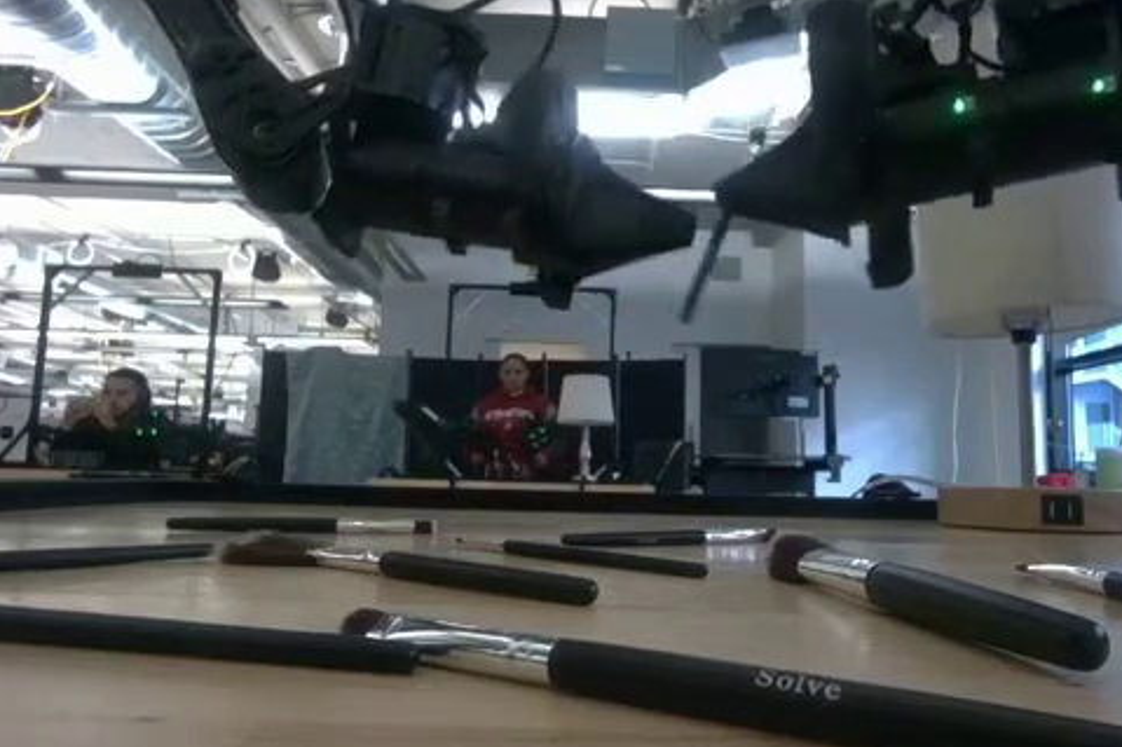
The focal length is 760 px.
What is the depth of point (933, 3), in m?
0.394
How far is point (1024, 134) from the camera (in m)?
0.369
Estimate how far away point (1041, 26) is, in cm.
37.7
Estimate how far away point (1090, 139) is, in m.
0.362
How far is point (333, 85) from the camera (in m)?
0.420
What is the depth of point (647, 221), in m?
0.426
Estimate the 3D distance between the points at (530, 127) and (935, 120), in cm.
20.3
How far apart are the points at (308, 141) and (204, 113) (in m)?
0.053
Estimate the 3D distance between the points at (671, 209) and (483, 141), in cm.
11.5
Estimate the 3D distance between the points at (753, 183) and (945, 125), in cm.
10.2
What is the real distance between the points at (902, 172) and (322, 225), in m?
0.319
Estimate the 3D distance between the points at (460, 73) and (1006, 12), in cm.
29.9
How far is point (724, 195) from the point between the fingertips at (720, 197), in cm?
1.3
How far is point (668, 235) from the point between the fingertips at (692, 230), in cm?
1.8
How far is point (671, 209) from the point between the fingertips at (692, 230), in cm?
2.0
